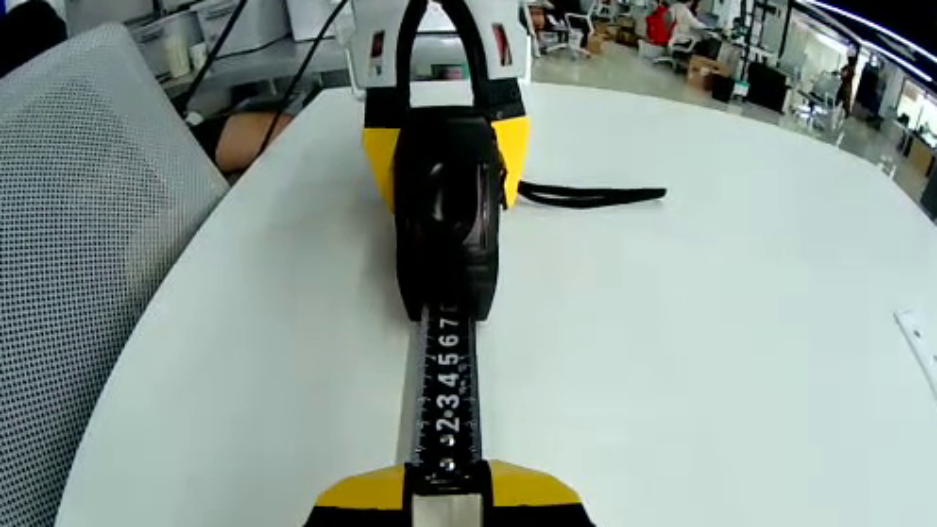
Input: Where along the depth axis is the numbered blade near [448, 405], counting from the camera? Reply in plain English.
Output: I'd estimate 13.6 centimetres.
Input: Would the numbered blade near [448, 405] make it through a 4.1 centimetres-wide passage?
Output: Yes
